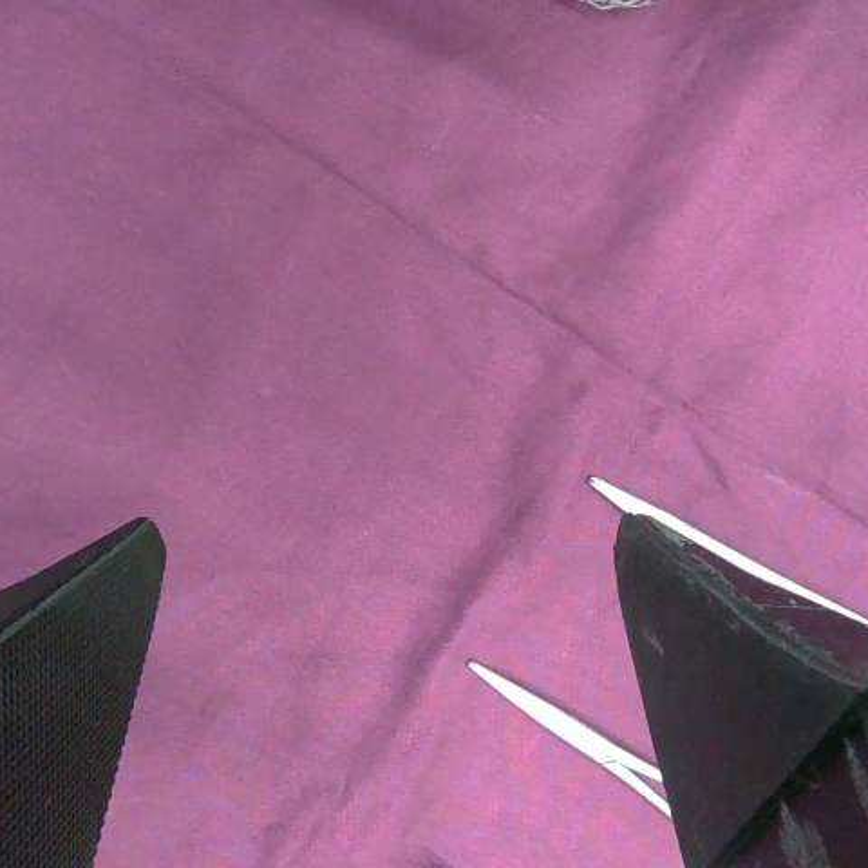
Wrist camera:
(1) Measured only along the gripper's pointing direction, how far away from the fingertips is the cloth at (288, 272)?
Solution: 3.9 inches
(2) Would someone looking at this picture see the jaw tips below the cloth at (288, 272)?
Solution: yes
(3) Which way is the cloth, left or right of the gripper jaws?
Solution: left
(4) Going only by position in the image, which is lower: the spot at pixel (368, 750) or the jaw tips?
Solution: the spot at pixel (368, 750)
